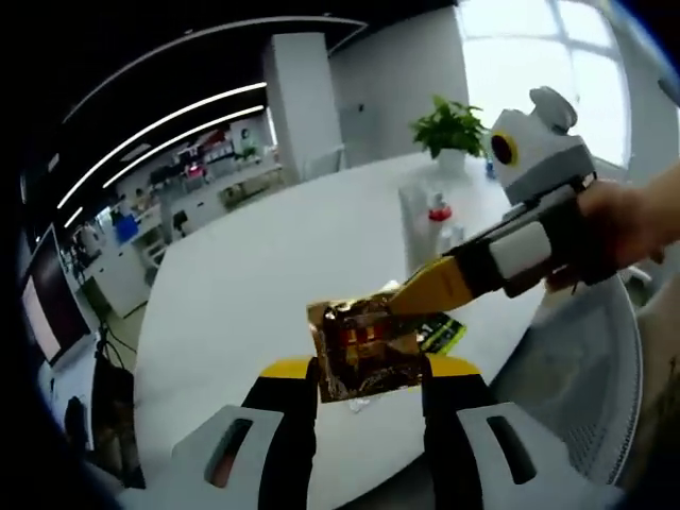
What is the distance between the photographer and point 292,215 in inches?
30.57

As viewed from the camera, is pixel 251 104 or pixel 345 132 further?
pixel 251 104

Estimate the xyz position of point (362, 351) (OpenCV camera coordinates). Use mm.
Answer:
(0, 53, 125)

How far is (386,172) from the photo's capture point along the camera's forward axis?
3.594ft

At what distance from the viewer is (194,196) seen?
213.6cm

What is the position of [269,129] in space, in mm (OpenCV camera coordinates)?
(-2121, -3025, 4185)

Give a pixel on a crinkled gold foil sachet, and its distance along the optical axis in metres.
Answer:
(367, 355), 0.123 metres

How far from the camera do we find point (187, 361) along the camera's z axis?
296mm

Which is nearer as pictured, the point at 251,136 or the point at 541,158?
the point at 541,158

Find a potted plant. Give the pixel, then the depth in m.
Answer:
[453, 128], 0.813 m

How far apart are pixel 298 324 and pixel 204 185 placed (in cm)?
407.7

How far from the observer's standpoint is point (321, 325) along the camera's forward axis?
0.443ft

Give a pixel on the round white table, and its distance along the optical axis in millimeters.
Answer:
(265, 286), 456 millimeters

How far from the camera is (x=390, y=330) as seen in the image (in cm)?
13.1

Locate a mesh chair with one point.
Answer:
(584,372)

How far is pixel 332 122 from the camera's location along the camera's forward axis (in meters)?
2.51

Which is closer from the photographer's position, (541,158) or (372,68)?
(541,158)

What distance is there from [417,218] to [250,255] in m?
0.48

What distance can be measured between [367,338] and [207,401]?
0.31 metres

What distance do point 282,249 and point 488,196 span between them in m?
0.71

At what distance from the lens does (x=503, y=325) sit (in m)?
0.28
